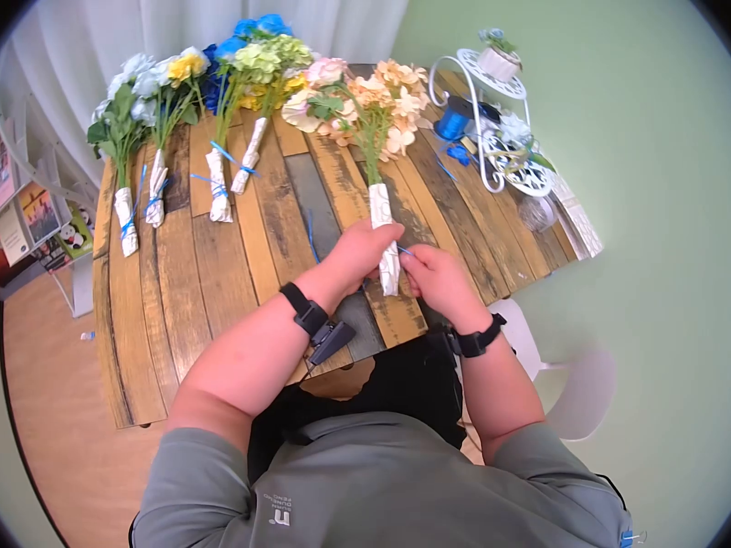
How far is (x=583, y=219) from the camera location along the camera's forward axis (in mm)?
603

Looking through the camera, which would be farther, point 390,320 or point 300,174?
point 300,174

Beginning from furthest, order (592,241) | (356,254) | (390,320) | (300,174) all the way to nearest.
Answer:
(592,241), (300,174), (390,320), (356,254)

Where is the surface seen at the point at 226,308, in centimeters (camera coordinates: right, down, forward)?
(-21.5, 5.2, 39.8)

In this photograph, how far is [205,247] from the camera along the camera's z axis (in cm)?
42.5

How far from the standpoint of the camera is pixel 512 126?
1.833ft

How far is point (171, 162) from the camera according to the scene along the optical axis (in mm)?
462

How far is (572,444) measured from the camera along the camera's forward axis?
415 mm

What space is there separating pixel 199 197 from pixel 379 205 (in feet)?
1.118

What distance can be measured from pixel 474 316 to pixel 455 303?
0.031 meters

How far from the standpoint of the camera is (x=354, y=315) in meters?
0.440

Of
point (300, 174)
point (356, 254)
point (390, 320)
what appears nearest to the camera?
point (356, 254)

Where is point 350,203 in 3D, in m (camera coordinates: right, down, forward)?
(-0.028, -0.130, 0.510)

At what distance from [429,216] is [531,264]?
0.872 ft

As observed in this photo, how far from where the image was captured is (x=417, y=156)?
1.939 feet

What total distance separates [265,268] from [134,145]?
0.490 m

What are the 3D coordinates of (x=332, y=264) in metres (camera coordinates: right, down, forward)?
(-0.042, -0.012, 0.365)

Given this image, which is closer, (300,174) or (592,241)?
(300,174)

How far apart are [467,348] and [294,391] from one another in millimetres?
392

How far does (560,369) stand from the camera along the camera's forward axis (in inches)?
28.32

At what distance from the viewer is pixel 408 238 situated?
51.2 centimetres

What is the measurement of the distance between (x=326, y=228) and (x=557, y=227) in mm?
604

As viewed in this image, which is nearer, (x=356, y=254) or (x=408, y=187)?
(x=356, y=254)
